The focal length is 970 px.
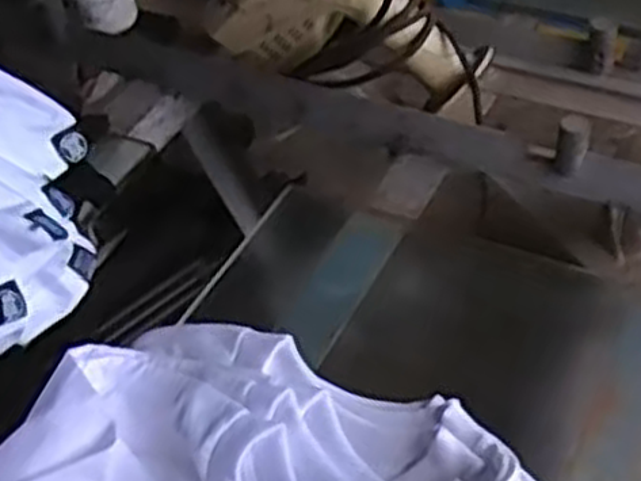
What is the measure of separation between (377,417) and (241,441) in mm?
89

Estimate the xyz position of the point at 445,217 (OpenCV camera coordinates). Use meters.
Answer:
(0.227, -0.042, 1.764)

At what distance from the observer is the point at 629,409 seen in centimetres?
68.5

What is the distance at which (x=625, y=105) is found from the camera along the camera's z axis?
92.6 cm

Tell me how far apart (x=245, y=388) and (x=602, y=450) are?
249 millimetres

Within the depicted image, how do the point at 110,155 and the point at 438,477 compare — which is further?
the point at 110,155

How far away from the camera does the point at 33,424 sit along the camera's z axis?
0.649 metres

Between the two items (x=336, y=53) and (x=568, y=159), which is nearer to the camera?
(x=568, y=159)

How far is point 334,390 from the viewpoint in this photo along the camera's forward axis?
2.131ft

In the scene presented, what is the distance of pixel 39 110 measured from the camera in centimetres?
72.0

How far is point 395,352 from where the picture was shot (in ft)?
5.806

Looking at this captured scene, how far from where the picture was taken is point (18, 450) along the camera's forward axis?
642 mm

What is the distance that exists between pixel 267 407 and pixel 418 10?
0.448m

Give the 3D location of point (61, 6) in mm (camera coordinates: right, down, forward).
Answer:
(-295, -268, 1136)

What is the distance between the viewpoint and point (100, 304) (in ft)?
5.660

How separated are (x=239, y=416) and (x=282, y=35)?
1.591 ft

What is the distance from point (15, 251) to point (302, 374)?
0.205m

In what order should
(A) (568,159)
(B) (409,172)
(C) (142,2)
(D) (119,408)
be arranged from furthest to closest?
(C) (142,2)
(B) (409,172)
(A) (568,159)
(D) (119,408)

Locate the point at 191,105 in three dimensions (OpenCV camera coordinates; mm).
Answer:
(-141, -149, 1079)

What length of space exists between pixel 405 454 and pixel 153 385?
18.9 cm

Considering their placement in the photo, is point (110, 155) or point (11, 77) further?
point (110, 155)

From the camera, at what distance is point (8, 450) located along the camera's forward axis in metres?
0.646

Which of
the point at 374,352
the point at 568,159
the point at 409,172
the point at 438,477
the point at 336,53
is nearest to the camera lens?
the point at 438,477
